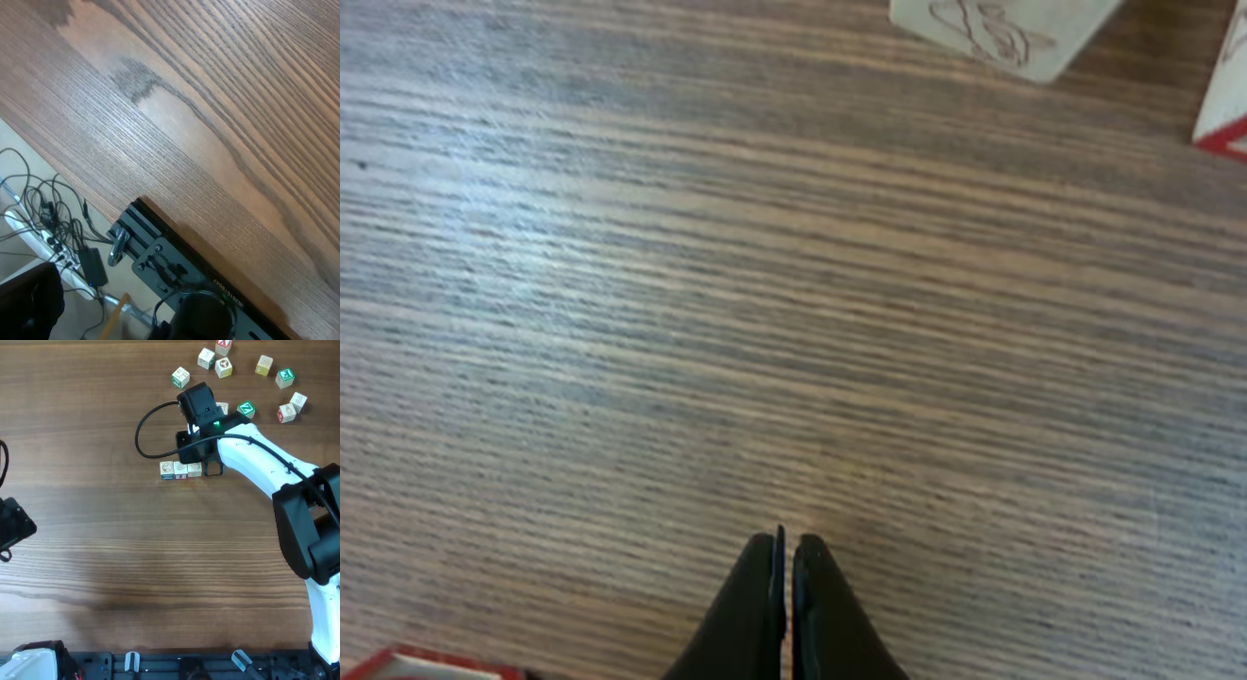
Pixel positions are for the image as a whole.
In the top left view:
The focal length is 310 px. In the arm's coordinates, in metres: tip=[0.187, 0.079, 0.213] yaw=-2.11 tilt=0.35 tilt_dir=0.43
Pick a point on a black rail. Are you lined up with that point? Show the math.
Black rail: at (182, 274)
Spot straight below the gripper: (277, 150)
Error right in the picture ≈ -0.094 m
Error up in the picture ≈ -0.147 m
Picture right, in the arm's axes = (cos(yaw), sin(yaw)) = (cos(-2.11), sin(-2.11)) = (-0.513, -0.858)
Picture up, in the arm's axes = (-sin(yaw), cos(yaw)) = (0.858, -0.513)
Move = error right · picture right + error up · picture up = -0.094 · (-0.513, -0.858) + (-0.147) · (0.858, -0.513) = (-0.078, 0.156) m
New position = tip + move = (0.187, 0.079) + (-0.078, 0.156) = (0.109, 0.235) m
Length of the move = √((-0.078)² + 0.156²) = 0.174 m
Lined up (within 0.02 m)? 0.174 ≥ 0.02, so no
